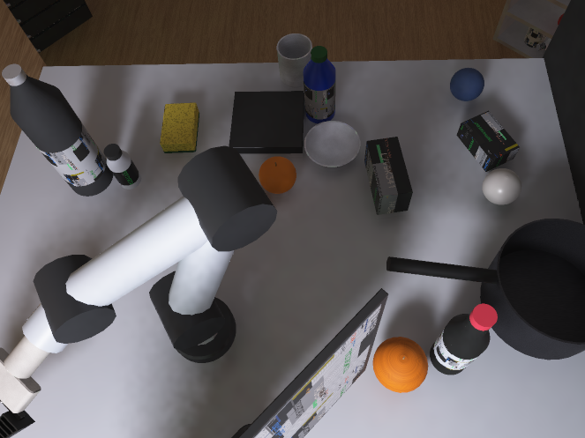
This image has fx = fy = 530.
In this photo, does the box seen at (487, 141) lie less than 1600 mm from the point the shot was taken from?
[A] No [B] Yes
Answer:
[B]
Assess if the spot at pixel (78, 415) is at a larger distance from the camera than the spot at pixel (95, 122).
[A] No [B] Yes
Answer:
[A]
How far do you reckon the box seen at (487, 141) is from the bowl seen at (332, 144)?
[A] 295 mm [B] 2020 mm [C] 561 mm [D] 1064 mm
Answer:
[A]
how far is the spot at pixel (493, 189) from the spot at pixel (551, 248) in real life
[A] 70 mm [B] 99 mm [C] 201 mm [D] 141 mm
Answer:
[D]
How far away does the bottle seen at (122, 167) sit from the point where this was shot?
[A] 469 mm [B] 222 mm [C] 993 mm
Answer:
[C]
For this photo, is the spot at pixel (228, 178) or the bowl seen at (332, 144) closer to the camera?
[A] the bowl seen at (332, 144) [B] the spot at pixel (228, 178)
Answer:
[B]
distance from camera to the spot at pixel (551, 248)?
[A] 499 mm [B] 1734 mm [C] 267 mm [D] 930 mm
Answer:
[D]
